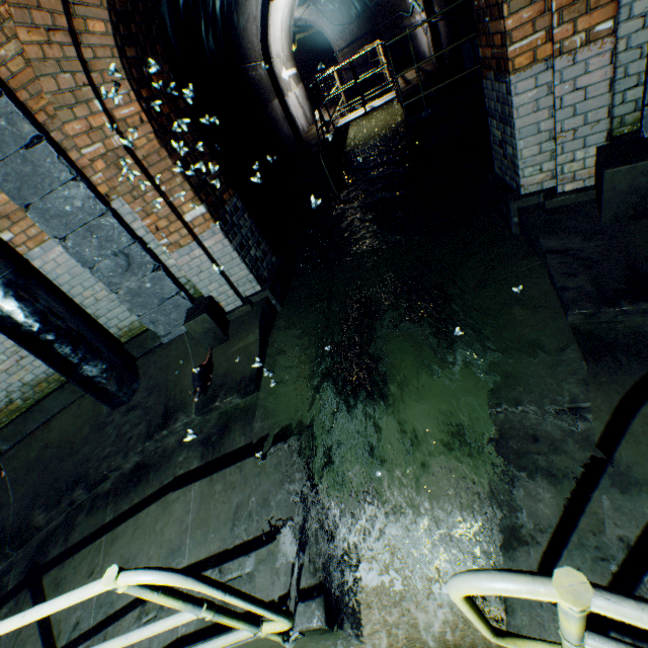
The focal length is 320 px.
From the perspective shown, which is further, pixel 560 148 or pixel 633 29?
pixel 560 148

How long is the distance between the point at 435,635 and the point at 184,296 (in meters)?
5.04

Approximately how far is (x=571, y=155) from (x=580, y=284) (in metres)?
1.23

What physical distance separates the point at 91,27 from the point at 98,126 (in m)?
0.75

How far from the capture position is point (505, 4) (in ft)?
8.14

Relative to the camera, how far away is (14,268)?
3338 mm

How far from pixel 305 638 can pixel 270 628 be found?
503 millimetres

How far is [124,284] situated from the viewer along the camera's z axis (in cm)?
388

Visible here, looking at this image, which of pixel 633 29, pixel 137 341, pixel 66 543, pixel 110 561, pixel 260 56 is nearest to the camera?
pixel 633 29

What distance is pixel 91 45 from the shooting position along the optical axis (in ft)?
9.47

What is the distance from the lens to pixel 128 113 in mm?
3201

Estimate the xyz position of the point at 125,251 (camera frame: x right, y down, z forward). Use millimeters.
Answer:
(-2276, -828, 3707)

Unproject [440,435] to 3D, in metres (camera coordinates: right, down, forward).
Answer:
(0.92, 0.88, 2.56)

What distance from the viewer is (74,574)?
2820 mm

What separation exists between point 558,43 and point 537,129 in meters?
0.64

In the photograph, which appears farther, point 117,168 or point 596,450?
point 117,168

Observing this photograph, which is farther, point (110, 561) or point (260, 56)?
point (260, 56)

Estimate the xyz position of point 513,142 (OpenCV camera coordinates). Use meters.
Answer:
(1.83, -1.76, 3.13)

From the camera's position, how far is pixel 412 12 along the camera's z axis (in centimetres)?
1084

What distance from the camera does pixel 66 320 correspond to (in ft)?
11.9

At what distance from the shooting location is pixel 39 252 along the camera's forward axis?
12.0 ft

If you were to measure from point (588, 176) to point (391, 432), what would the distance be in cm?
290

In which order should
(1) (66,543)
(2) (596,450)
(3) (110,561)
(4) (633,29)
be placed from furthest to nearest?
(1) (66,543)
(3) (110,561)
(4) (633,29)
(2) (596,450)
